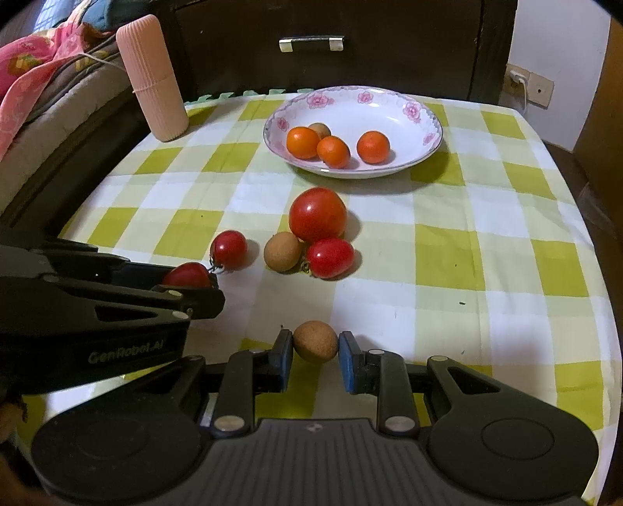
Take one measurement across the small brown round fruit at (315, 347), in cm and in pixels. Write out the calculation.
Real span ≈ 2.1 cm
Edge pixels: (315, 320), (315, 362)
Span in pixels = 362 − 320 = 42 px
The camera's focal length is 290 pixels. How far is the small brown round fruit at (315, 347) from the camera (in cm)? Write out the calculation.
Distance from the camera = focal length × real span ÷ span in pixels = 290 × 2.1 ÷ 42 = 14.5 cm
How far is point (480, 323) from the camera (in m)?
0.18
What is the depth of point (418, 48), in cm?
29.0
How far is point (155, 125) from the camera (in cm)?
32.3
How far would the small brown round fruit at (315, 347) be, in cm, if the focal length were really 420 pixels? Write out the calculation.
Distance from the camera = focal length × real span ÷ span in pixels = 420 × 2.1 ÷ 42 = 21.0 cm
